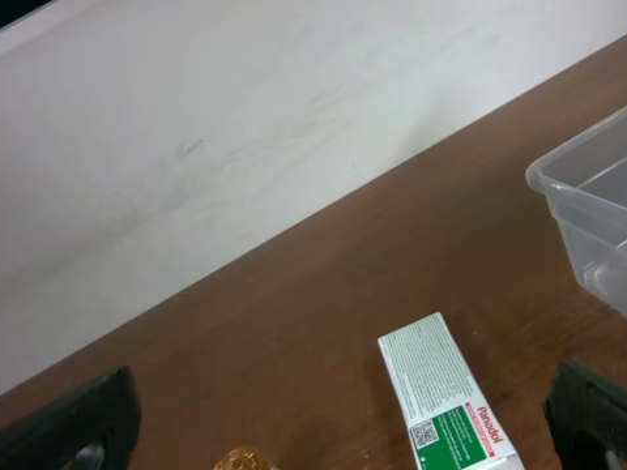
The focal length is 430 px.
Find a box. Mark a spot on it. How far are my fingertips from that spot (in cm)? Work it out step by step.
Where the fingertips would meet: pixel (343, 386), depth: about 9.5 cm
Box: pixel (457, 435), depth: about 23.0 cm
Forward = object depth - fingertip depth = 23.0 - 9.5 = 13.5 cm
Right of the fingertips: about 6.1 cm
Down from the fingertips: about 7.5 cm
Total distance = sqrt(forward^2 + right^2 + down^2) = sqrt(13.5^2 + 6.1^2 + 7.5^2) = 16.6 cm
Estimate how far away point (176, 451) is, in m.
0.363
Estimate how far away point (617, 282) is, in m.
0.260
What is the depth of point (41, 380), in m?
0.603
